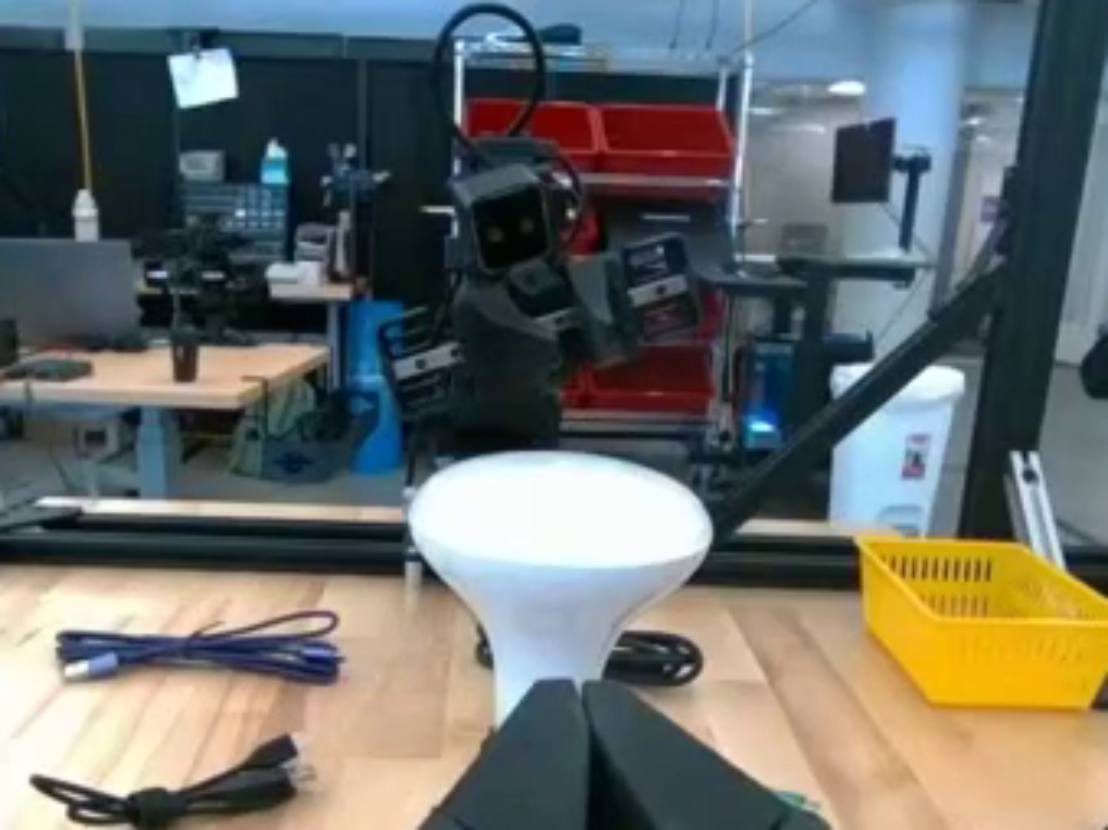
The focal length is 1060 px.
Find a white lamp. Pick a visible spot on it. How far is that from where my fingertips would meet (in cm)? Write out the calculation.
Where the fingertips would meet: at (587, 737), depth ~ 11.0 cm
White lamp: at (563, 537), depth ~ 30.7 cm
Ahead = object depth - fingertip depth = 30.7 - 11.0 = 19.7 cm
Right of the fingertips ~ 1.1 cm
Down from the fingertips ~ -2.3 cm
Straight-line distance = sqrt(ahead**2 + right**2 + down**2) = sqrt(19.7**2 + 1.1**2 + (-2.3)**2) = 19.9 cm
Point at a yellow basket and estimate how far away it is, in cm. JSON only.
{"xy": [998, 635], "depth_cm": 56.5}
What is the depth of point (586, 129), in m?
4.150
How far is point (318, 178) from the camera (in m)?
4.588
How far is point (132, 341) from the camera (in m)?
2.336
